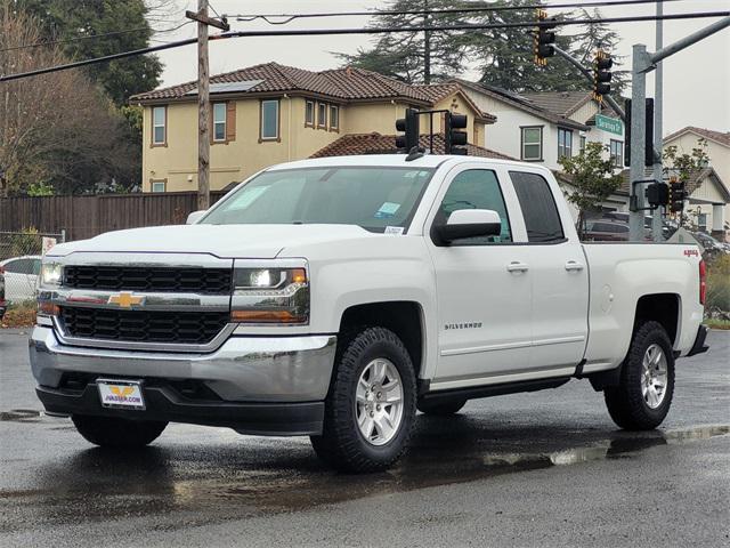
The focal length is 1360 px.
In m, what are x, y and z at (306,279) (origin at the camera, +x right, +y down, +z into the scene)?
(-0.34, 0.03, 7.91)

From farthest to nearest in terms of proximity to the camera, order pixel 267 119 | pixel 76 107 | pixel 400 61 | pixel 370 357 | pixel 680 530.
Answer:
1. pixel 400 61
2. pixel 76 107
3. pixel 267 119
4. pixel 370 357
5. pixel 680 530

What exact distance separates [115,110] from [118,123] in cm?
283

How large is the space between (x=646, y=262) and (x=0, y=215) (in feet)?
141

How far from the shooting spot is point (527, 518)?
700cm

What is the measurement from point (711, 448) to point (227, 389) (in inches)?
154

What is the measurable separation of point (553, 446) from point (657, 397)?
5.47 ft

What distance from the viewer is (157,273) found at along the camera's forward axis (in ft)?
26.5

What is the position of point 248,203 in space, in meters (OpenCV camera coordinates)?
(-0.85, -0.51, 9.84)

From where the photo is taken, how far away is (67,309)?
8.52 m

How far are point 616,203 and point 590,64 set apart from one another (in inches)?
655

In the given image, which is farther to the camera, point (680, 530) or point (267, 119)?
point (267, 119)

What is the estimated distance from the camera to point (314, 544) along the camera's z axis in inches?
248

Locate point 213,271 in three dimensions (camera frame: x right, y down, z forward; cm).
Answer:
(-88, -2, 793)

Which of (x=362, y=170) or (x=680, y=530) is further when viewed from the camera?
(x=362, y=170)

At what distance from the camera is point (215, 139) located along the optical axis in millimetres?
54750

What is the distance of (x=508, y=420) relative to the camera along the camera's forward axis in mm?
11672

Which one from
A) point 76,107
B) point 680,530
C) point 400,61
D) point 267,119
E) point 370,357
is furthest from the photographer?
point 400,61

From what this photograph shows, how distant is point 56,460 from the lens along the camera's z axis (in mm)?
8852

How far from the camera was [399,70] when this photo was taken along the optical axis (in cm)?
7731

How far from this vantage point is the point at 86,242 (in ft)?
28.1

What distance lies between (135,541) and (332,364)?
207cm
